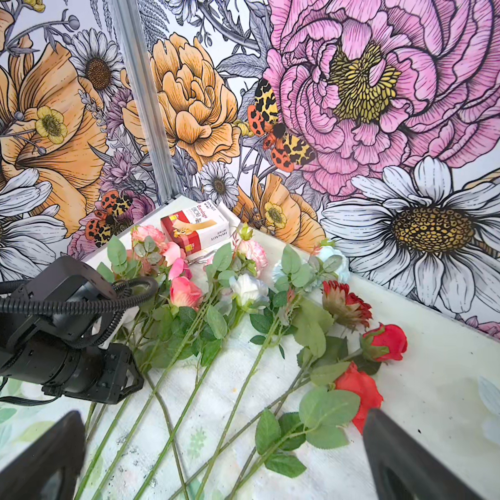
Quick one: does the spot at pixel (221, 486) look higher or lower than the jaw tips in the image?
lower
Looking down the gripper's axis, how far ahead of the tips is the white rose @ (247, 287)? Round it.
35 cm
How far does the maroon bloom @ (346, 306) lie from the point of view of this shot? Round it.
43 cm
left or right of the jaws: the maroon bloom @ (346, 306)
right
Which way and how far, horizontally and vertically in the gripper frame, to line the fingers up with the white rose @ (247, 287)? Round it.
right 4 cm and down 16 cm
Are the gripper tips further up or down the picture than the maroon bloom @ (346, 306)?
down
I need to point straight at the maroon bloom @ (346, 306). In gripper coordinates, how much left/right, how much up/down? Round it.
right 19 cm and down 16 cm
